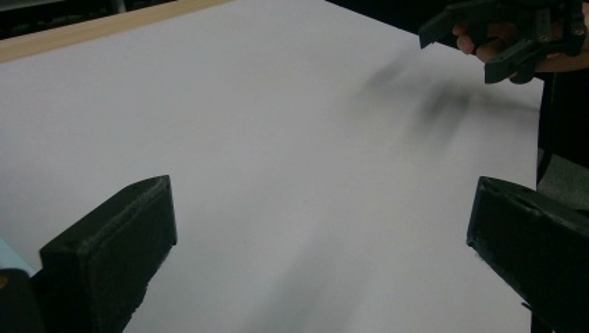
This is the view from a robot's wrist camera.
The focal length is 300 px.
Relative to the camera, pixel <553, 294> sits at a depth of 6 cm.
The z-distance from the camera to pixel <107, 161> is 24 cm.
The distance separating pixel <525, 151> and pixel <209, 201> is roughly 35 cm.
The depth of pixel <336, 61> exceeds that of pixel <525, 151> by 8 cm.
